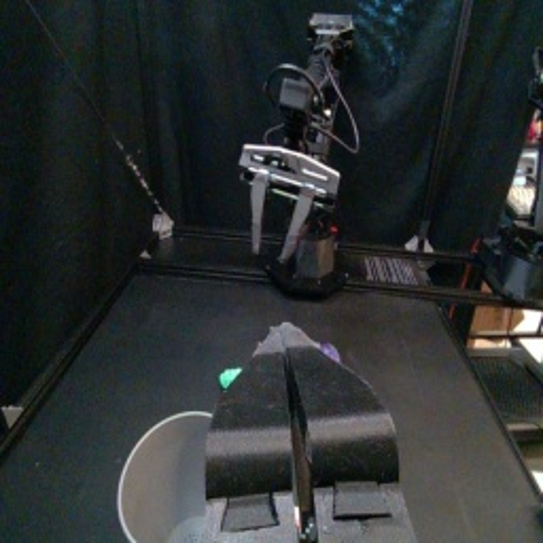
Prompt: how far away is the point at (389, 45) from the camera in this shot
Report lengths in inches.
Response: I'd estimate 33.7in.

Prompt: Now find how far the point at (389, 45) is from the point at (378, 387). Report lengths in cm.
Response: The distance is about 66.2cm.

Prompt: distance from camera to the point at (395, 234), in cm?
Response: It's about 101.2cm away.

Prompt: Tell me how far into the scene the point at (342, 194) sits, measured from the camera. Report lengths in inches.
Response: Close to 39.0in.

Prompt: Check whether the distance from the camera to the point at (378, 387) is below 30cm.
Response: No

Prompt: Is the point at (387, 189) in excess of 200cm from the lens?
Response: No

